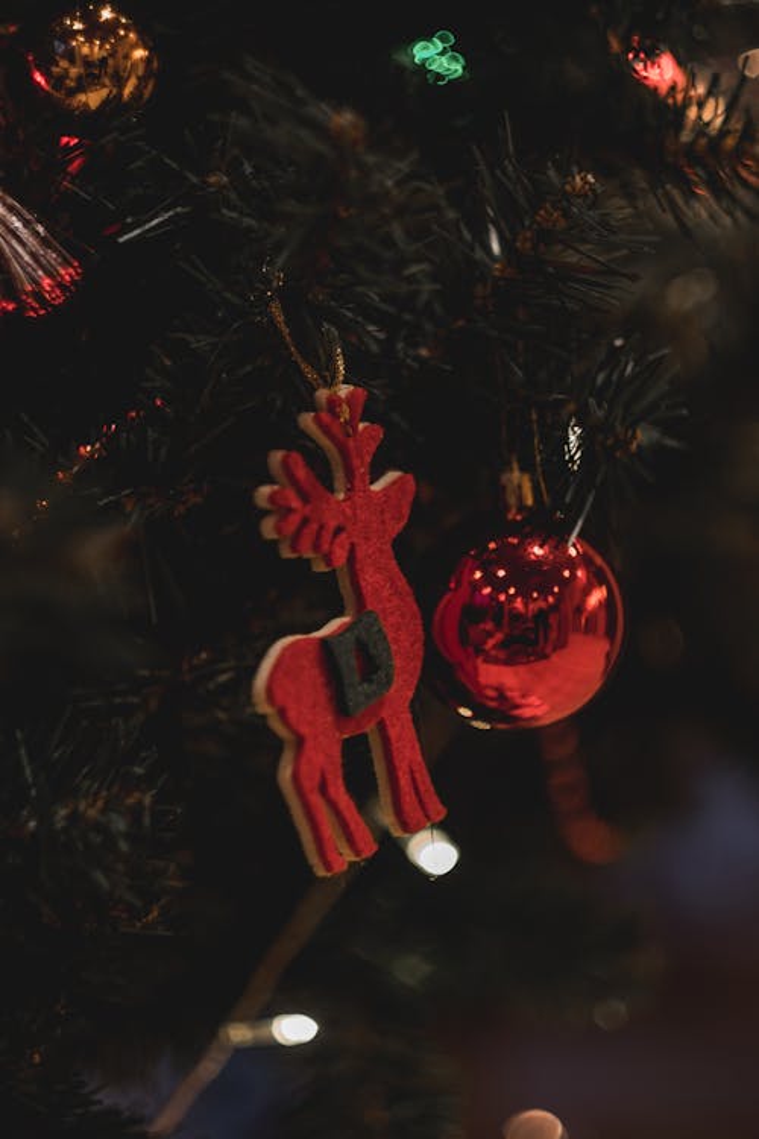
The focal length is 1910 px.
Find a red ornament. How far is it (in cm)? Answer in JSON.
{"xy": [349, 644], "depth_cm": 37.7}
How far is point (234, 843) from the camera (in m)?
0.556
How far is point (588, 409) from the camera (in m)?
0.429
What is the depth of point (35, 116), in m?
0.405
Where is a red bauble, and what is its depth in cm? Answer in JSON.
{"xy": [525, 629], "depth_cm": 40.9}
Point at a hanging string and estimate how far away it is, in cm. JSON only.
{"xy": [301, 360], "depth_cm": 38.8}
